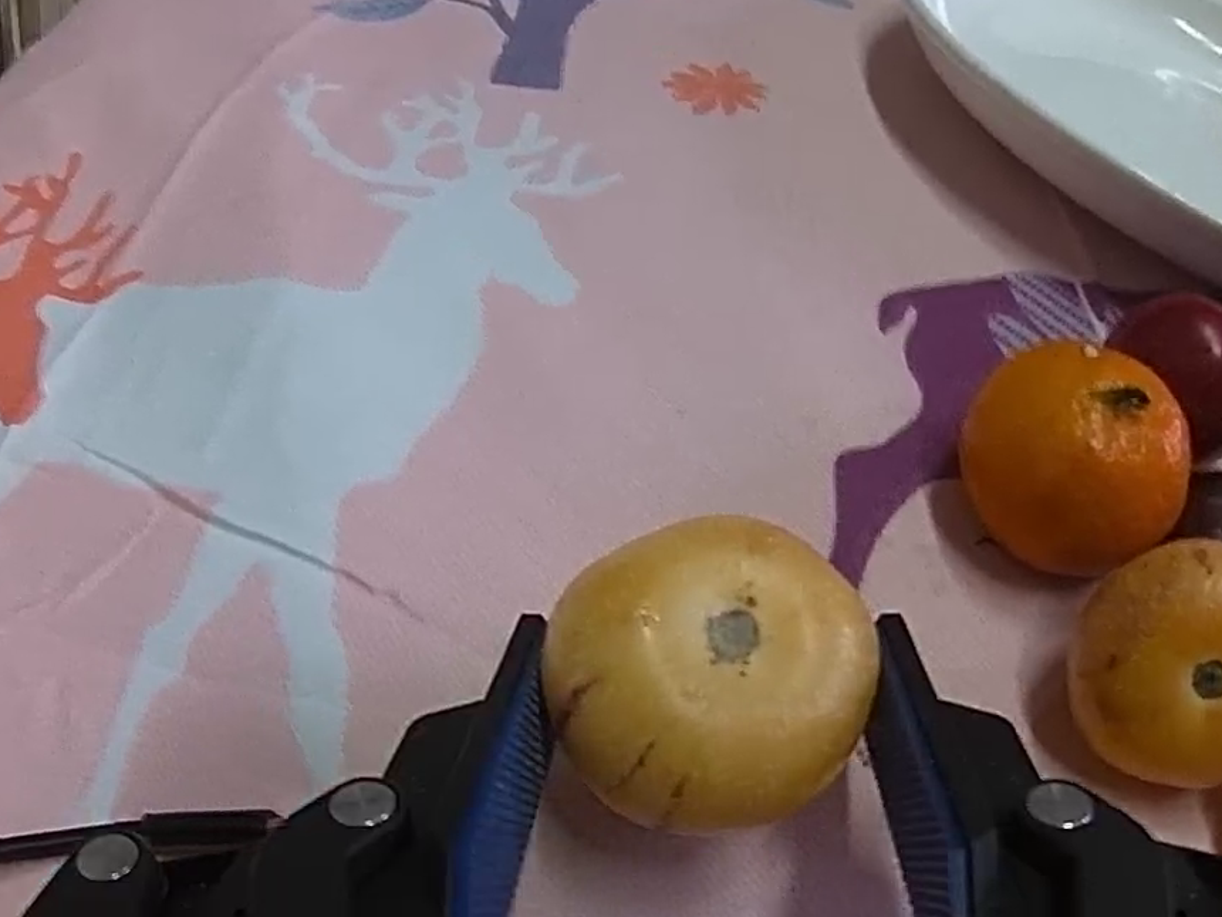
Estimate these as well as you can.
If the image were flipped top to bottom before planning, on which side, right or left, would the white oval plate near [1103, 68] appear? Right
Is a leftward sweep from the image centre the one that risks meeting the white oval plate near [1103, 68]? No
